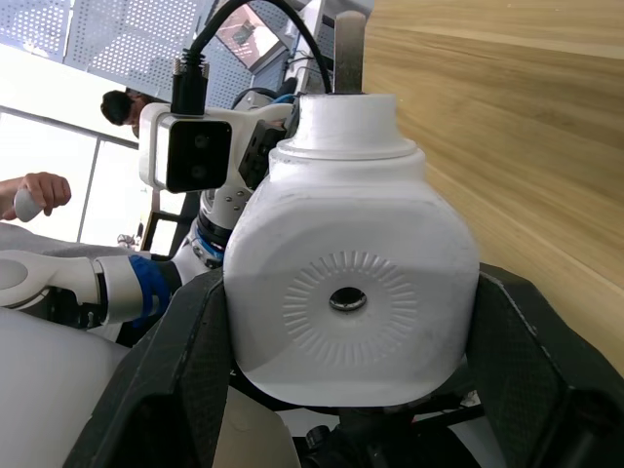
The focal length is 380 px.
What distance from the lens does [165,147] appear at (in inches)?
7.92

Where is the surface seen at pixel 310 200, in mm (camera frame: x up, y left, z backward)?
(7, 0, -76)

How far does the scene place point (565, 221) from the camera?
289 millimetres

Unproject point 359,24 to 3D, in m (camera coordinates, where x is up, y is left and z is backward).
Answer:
(0.048, -0.011, -0.084)

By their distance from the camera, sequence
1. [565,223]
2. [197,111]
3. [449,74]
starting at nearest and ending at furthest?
[197,111], [565,223], [449,74]

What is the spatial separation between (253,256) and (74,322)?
29.4cm

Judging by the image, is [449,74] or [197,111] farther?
[449,74]

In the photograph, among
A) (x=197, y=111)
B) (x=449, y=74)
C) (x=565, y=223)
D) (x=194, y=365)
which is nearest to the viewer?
(x=194, y=365)

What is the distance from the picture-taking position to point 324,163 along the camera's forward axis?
0.261 ft

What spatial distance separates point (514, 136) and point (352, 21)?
322mm

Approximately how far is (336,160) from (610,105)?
0.998 ft

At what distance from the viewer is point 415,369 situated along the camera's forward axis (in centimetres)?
9.2

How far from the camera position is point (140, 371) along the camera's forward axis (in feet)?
0.200

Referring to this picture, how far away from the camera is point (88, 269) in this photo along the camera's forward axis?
324 millimetres

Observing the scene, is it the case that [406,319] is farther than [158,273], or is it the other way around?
[158,273]

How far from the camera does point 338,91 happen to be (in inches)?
3.51

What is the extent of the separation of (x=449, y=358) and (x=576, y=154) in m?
0.283

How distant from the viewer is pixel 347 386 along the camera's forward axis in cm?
9.4

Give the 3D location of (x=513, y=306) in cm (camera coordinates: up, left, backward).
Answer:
(-1.3, -3.8, -7.2)

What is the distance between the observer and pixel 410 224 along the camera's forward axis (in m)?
0.077

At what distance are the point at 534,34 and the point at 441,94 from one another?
0.125 meters

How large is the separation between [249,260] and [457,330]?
5.0 centimetres
